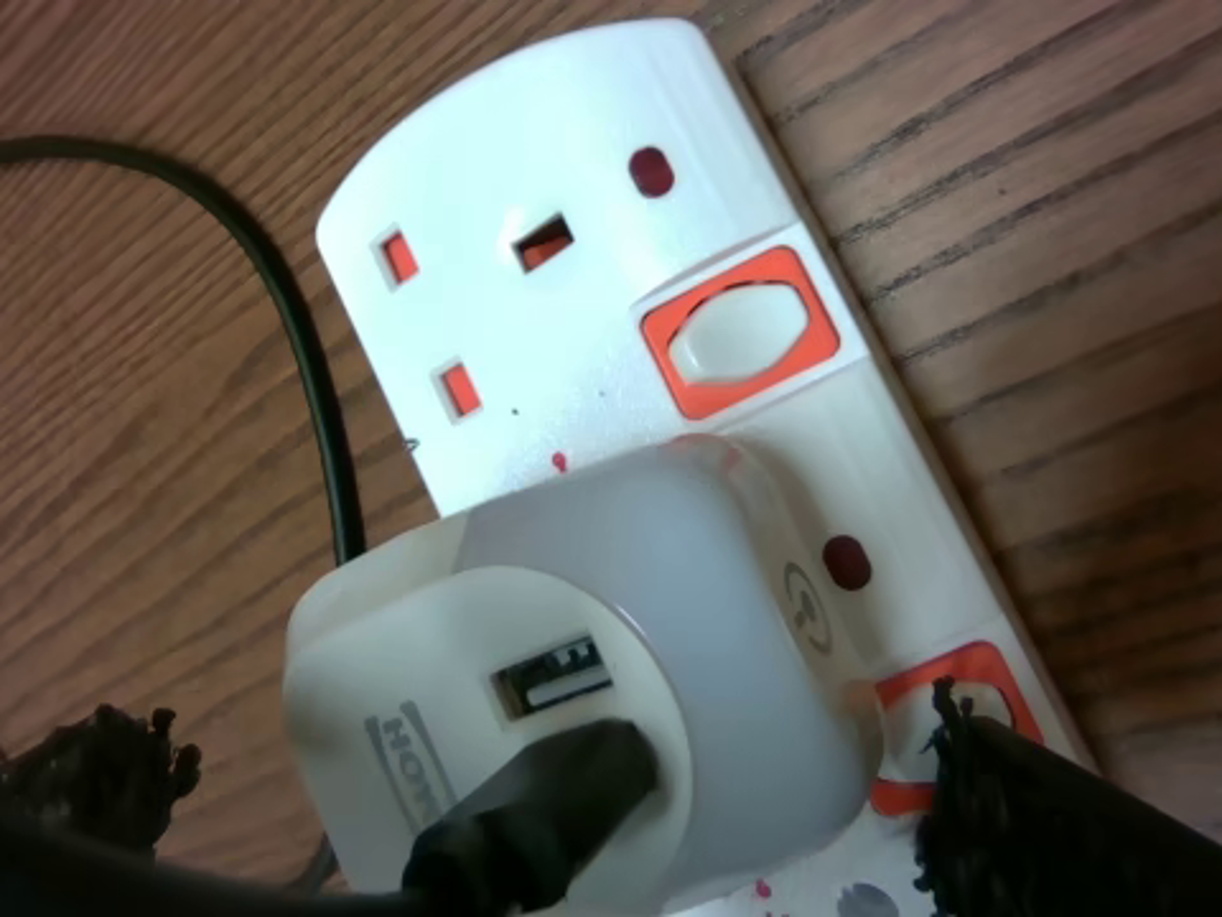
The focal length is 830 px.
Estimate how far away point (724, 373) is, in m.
0.10
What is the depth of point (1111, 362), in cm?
10.7
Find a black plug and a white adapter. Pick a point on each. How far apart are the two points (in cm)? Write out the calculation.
Black plug: pixel (500, 857), depth ≈ 6.1 cm
White adapter: pixel (619, 597), depth ≈ 7.7 cm
Gap across the image ≈ 1.9 cm
Depth gap = 7.7 - 6.1 = 1.6 cm
Total distance = √(gap across the image² + depth gap²) = √(1.9² + 1.6²) = 2.5 cm
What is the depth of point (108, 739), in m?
0.08
